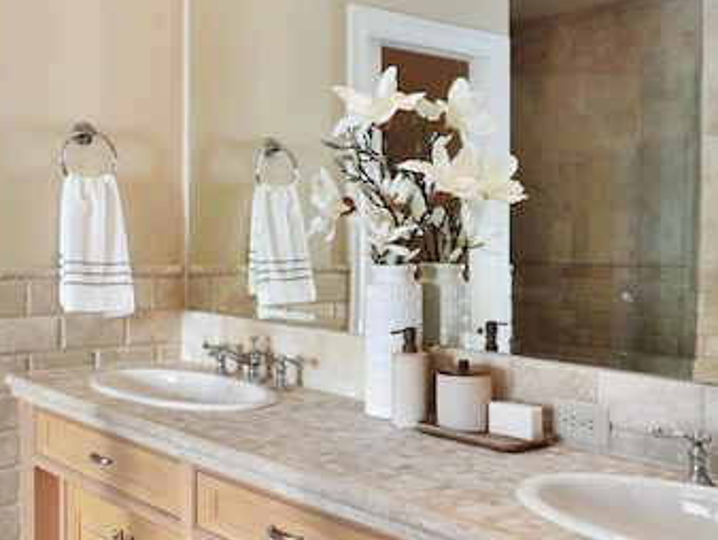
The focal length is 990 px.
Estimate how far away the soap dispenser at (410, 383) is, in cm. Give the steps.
Opposite edges: (410, 325), (410, 429)
Actual size: about 22.1 cm
Size in pixels = 429 - 325 = 104 px
Depth = focal length * actual size / size in pixels = 990 * 22.1 / 104 = 210.4 cm
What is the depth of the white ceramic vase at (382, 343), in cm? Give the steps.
Opposite edges: (388, 265), (388, 421)
Actual size: about 34.6 cm
Size in pixels = 421 - 265 = 156 px
Depth = focal length * actual size / size in pixels = 990 * 34.6 / 156 = 219.6 cm
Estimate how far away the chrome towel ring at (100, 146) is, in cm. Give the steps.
Opposite edges: (58, 158), (119, 158)
Actual size: about 17.3 cm
Size in pixels = 119 - 58 = 61 px
Depth = focal length * actual size / size in pixels = 990 * 17.3 / 61 = 280.8 cm
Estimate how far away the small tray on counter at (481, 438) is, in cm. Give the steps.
Opposite edges: (414, 429), (549, 444)
Actual size: about 26.7 cm
Size in pixels = sqrt((549 - 414)^2 + (444 - 429)^2) = 136 px
Depth = focal length * actual size / size in pixels = 990 * 26.7 / 136 = 194.4 cm
